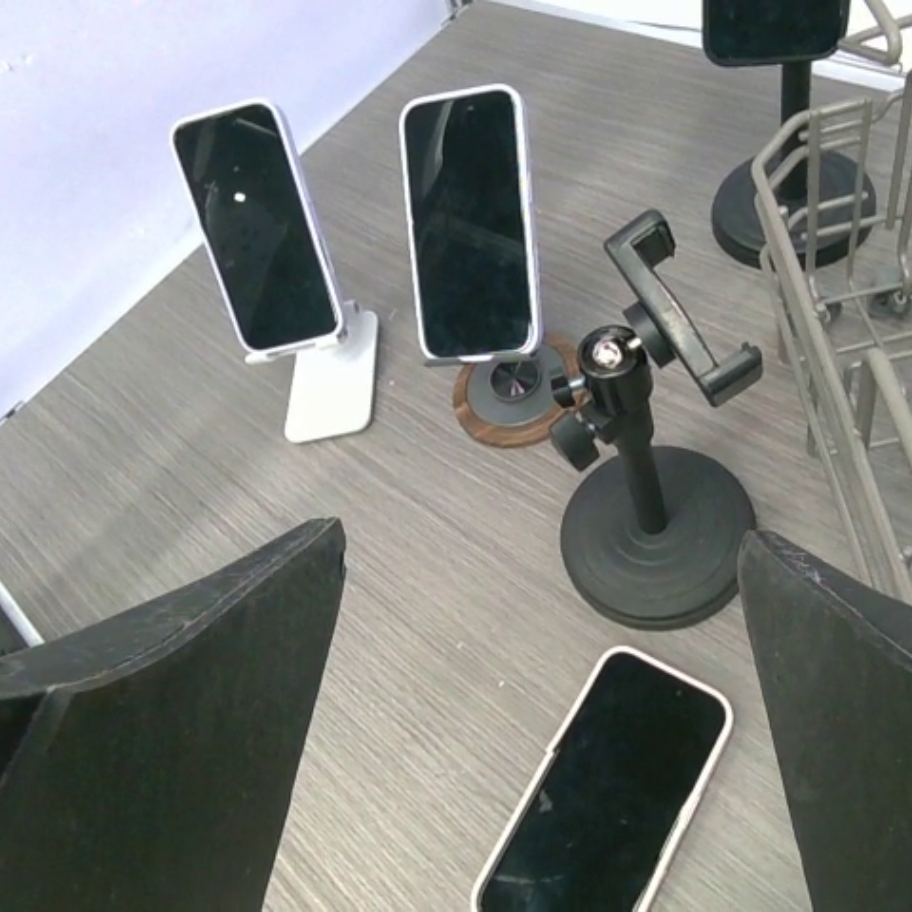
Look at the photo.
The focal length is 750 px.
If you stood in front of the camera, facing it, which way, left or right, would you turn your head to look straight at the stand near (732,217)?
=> Left
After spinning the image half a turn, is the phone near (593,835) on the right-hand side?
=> No
